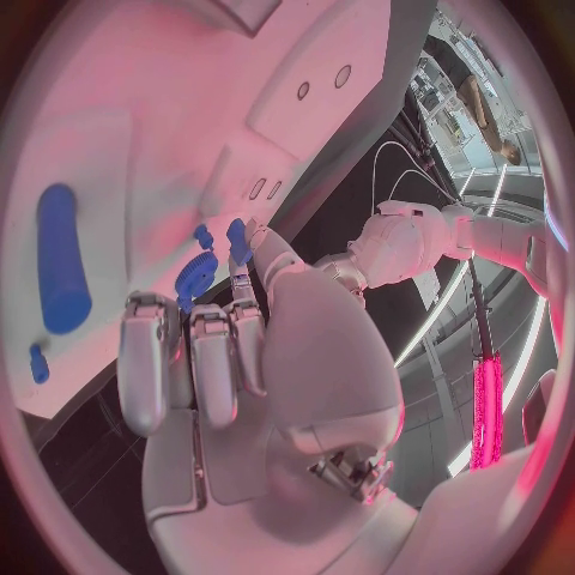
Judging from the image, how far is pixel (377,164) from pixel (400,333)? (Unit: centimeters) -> Around 88.3 centimeters, point to point.
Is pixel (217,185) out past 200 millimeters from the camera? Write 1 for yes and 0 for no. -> 0
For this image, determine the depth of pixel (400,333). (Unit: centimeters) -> About 93.2 centimeters from the camera.
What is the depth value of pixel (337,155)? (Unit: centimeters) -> 27.4 centimeters from the camera.
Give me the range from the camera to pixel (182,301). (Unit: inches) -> 7.5 inches or so.
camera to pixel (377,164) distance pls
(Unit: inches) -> It's 21.6 inches away.
